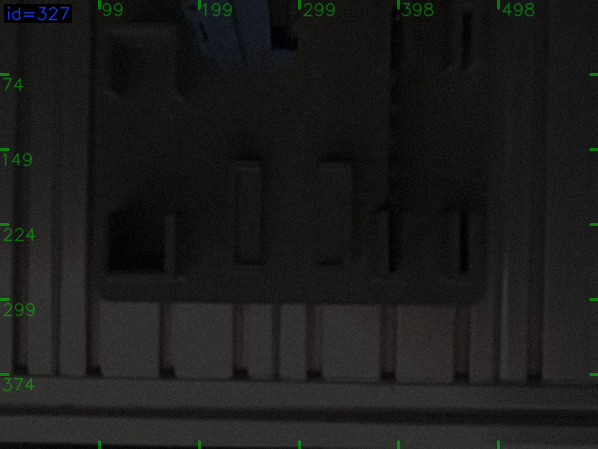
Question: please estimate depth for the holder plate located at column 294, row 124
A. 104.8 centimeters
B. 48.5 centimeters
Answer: B

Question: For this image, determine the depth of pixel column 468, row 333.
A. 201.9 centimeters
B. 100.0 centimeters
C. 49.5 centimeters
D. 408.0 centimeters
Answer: C

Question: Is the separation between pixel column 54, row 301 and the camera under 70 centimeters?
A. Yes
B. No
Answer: A

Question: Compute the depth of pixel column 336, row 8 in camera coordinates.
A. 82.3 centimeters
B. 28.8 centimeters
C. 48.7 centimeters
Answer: C

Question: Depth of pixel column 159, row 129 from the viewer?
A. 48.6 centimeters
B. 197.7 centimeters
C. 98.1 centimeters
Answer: A

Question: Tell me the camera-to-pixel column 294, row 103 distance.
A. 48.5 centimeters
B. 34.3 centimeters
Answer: A

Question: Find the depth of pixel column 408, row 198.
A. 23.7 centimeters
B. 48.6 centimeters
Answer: B

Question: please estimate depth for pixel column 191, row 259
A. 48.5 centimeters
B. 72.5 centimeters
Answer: A

